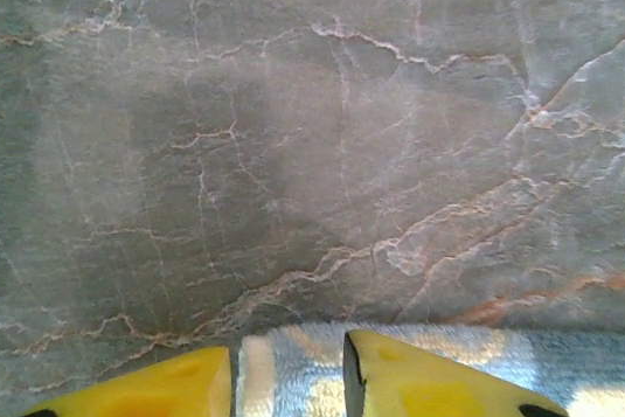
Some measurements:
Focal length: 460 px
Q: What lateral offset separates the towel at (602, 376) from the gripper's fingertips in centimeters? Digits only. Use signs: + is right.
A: 7.8
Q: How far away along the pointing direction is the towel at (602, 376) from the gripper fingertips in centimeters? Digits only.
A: 1.3
